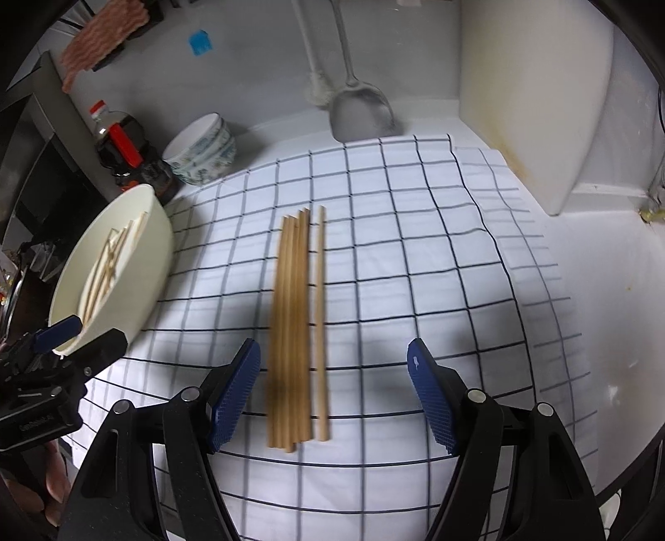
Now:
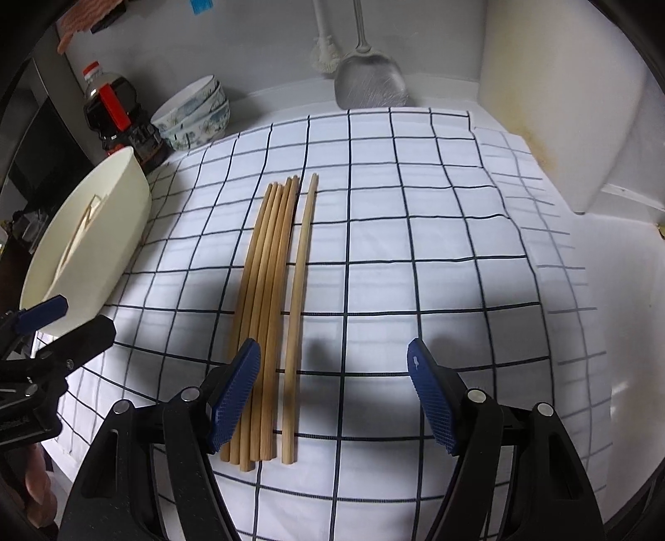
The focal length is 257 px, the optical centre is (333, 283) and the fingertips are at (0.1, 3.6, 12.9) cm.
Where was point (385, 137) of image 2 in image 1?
[378, 167]
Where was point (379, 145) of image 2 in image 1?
[373, 174]
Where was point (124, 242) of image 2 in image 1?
[155, 273]
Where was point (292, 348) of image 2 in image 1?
[320, 351]
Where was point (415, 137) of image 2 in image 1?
[404, 164]
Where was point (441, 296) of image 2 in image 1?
[432, 301]
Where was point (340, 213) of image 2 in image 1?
[347, 240]
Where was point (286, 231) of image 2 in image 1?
[304, 257]
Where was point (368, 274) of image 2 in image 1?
[374, 289]
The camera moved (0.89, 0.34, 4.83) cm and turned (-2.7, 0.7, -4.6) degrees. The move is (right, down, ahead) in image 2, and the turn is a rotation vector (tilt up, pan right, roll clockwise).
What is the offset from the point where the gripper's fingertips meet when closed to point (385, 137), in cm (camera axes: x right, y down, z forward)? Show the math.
Match in image 1: (378, 167)
Lens distortion: too large to triangulate
Estimated depth ≈ 24.1 cm
Right of the camera ≈ 5.5 cm
Down from the camera ≈ -15.8 cm
Offset = (right, down, depth) - fingertips = (5.5, -15.8, 24.1) - (0.1, 3.6, 12.9) = (5.4, -19.4, 11.2) cm
Between the fingers? no
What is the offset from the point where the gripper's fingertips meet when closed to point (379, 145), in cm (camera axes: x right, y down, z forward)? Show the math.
Match in image 1: (373, 174)
Lens distortion: too large to triangulate
Estimated depth ≈ 24.0 cm
Right of the camera ≈ 4.8 cm
Down from the camera ≈ -14.7 cm
Offset = (right, down, depth) - fingertips = (4.8, -14.7, 24.0) - (0.1, 3.6, 12.9) = (4.7, -18.3, 11.1) cm
Between the fingers? no
